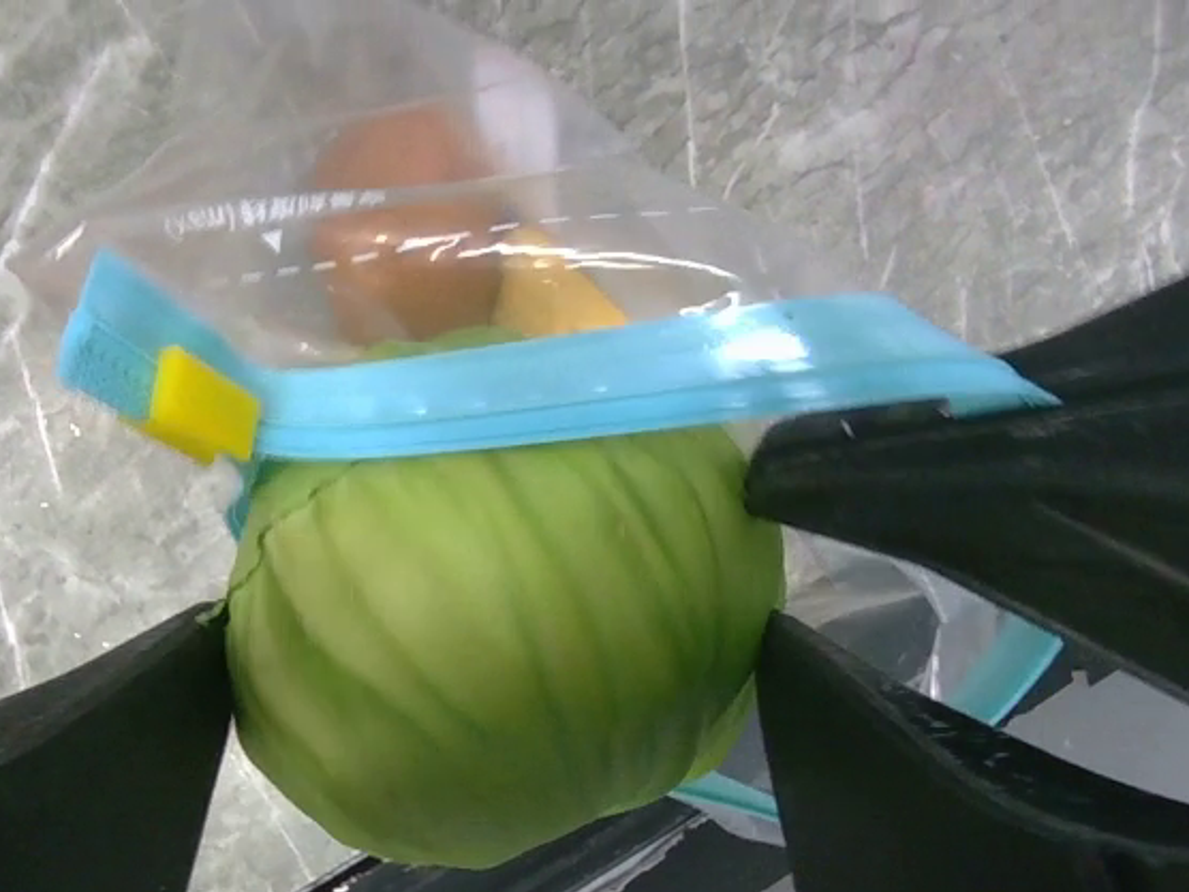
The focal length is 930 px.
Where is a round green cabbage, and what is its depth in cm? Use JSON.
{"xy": [503, 604], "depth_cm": 11.3}
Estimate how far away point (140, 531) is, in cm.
34.4
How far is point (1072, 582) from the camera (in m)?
0.130
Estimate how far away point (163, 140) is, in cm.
32.3
